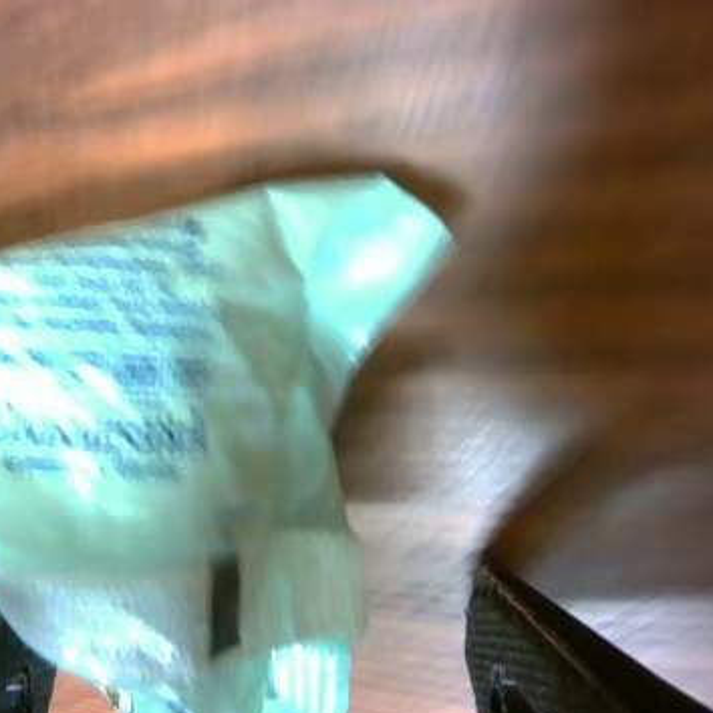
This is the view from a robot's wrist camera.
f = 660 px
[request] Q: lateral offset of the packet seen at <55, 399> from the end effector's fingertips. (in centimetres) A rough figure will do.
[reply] From here, 2 cm left.
